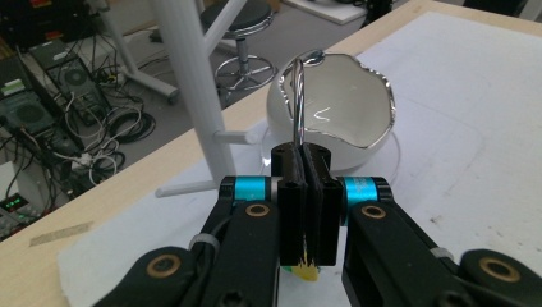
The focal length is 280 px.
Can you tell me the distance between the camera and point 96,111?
4.691 ft

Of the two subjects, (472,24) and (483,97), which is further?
(472,24)

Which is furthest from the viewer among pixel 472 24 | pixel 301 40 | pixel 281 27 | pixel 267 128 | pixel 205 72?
pixel 281 27

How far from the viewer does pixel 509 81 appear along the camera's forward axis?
429 millimetres

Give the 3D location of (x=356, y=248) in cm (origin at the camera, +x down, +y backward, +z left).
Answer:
(2.4, -7.0, -2.1)

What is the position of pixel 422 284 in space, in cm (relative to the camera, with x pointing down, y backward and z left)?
(2.3, -4.8, -2.6)

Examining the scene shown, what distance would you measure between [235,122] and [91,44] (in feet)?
7.154

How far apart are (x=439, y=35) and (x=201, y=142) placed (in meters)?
0.563

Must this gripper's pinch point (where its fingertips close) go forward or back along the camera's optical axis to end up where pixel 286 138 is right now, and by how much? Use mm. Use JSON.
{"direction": "forward", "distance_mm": 155}

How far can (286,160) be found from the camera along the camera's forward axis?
9.9 cm

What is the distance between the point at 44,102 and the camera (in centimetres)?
113.8

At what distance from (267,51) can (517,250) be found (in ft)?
5.923

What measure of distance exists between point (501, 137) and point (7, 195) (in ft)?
4.571

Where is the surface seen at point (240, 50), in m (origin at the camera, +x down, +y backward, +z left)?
(-0.528, -1.420, 0.155)

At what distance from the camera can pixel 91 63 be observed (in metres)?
1.726

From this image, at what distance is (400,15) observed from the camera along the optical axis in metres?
0.653

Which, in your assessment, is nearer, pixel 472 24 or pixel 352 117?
pixel 352 117

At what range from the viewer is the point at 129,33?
2.035 metres

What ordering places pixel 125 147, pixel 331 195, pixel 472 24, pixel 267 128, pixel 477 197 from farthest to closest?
pixel 125 147 → pixel 472 24 → pixel 267 128 → pixel 477 197 → pixel 331 195

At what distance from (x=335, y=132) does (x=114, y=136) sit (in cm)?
135.7

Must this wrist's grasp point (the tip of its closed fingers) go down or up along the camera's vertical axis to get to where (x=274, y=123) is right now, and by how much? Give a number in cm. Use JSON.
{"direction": "up", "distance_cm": 3.7}

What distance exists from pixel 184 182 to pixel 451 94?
0.404 m

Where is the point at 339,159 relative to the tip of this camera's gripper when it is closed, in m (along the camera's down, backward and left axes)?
(-0.002, -0.151, -0.055)

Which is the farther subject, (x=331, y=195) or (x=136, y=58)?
(x=136, y=58)

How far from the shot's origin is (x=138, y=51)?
201.8cm

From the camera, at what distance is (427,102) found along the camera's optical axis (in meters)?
0.404

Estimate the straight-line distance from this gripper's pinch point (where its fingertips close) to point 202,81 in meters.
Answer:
0.080
